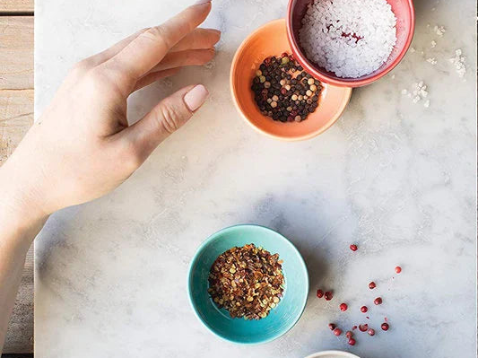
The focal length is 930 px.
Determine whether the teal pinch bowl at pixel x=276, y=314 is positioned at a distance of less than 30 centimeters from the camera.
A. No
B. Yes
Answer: A. No
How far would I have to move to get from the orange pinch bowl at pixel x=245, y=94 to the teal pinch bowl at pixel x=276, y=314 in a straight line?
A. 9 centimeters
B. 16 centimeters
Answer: B. 16 centimeters
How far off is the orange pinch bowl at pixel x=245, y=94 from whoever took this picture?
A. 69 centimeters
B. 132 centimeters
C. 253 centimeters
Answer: A. 69 centimeters
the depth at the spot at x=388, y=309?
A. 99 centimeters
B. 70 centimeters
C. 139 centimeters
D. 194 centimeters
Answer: B. 70 centimeters
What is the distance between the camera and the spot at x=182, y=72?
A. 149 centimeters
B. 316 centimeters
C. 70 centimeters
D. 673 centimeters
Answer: C. 70 centimeters
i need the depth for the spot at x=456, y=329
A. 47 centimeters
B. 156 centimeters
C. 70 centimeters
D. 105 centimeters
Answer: C. 70 centimeters
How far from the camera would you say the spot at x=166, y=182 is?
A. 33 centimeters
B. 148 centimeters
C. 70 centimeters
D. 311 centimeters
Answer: C. 70 centimeters
